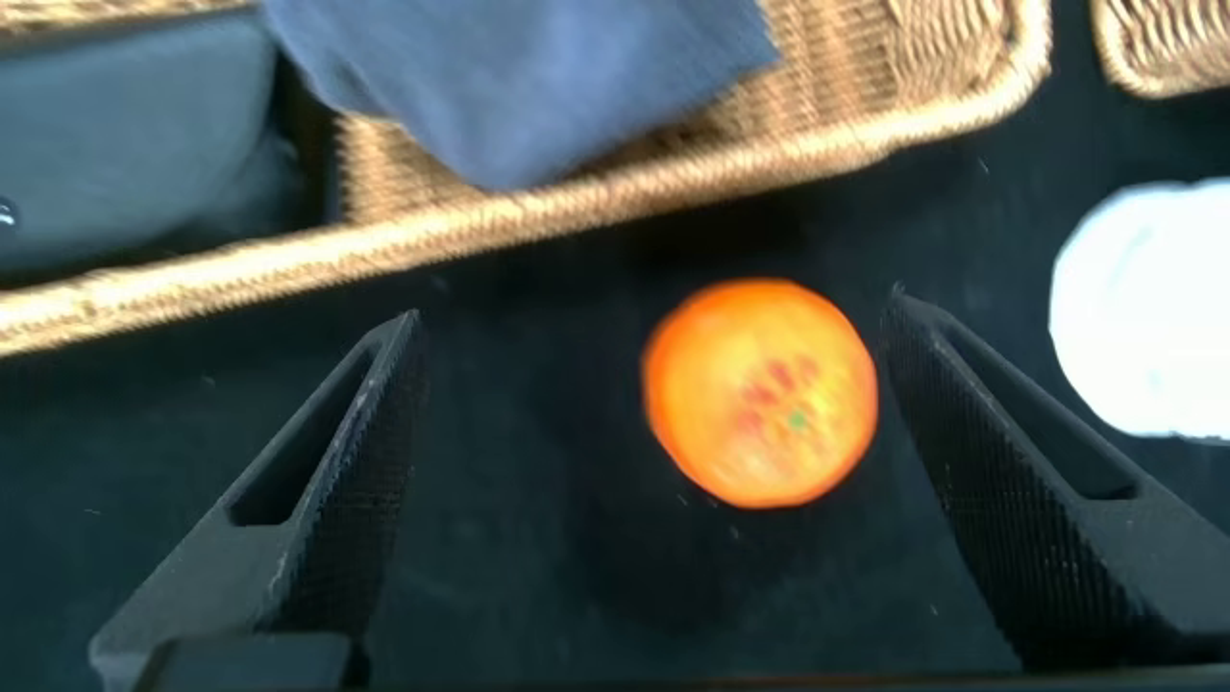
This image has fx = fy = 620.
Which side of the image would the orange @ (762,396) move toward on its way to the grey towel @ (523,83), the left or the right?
left

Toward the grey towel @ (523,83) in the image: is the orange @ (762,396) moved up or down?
up

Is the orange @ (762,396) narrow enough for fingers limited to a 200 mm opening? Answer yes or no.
yes

